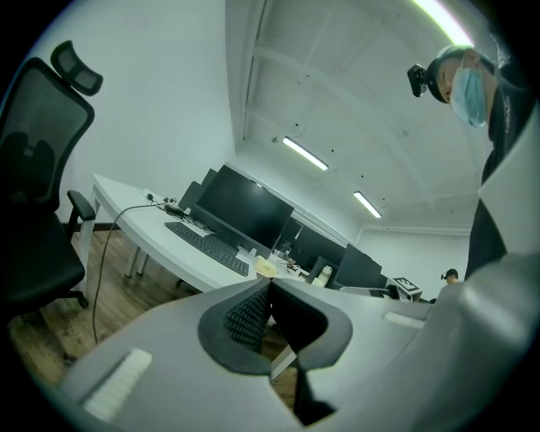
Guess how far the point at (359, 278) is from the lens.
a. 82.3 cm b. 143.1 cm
a. 82.3 cm
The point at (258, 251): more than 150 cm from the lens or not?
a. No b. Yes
a. No
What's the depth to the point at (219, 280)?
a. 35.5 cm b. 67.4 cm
a. 35.5 cm
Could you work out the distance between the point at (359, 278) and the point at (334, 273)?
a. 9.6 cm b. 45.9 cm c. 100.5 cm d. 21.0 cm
d. 21.0 cm
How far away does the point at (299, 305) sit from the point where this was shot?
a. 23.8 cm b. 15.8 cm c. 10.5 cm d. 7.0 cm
d. 7.0 cm
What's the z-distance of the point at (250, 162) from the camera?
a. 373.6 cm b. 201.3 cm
a. 373.6 cm
